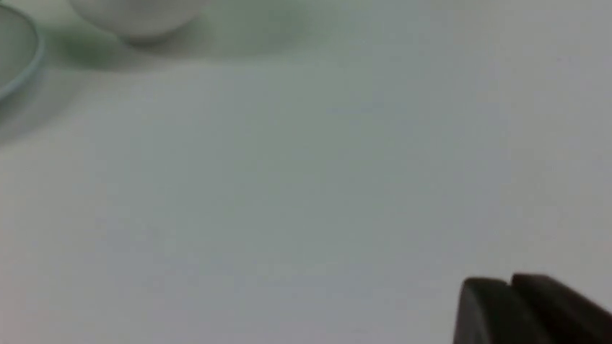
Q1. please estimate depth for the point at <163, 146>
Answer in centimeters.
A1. 38.8 cm

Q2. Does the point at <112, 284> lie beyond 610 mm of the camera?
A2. No

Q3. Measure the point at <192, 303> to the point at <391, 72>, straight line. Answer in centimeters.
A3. 24.7 cm

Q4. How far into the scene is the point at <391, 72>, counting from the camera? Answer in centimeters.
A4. 47.0 cm

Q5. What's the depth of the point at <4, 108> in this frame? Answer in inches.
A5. 16.2 in

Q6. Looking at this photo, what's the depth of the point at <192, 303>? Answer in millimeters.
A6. 293 mm

